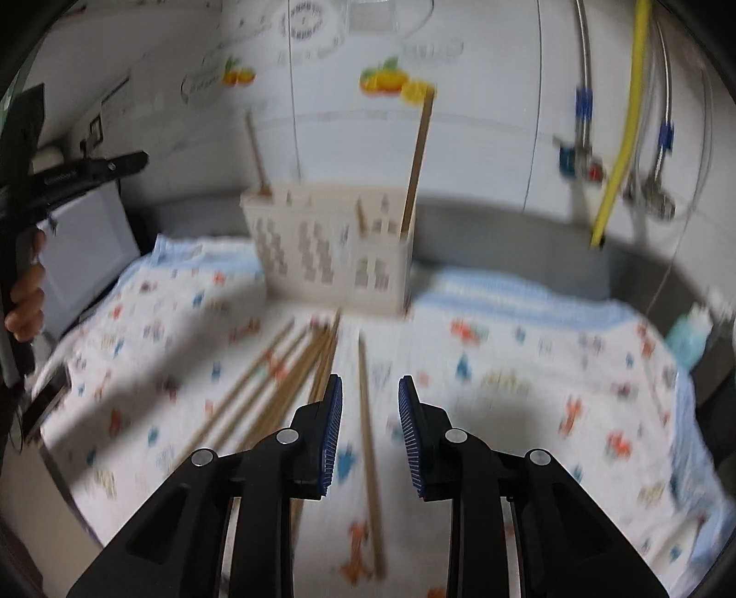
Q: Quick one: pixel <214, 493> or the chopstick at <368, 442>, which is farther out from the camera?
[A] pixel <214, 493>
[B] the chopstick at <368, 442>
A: B
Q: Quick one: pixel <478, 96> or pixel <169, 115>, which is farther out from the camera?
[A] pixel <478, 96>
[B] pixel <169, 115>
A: B
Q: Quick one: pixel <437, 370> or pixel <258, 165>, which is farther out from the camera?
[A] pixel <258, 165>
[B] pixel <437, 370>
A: A
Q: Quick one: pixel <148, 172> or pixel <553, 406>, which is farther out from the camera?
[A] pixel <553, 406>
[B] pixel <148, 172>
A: B
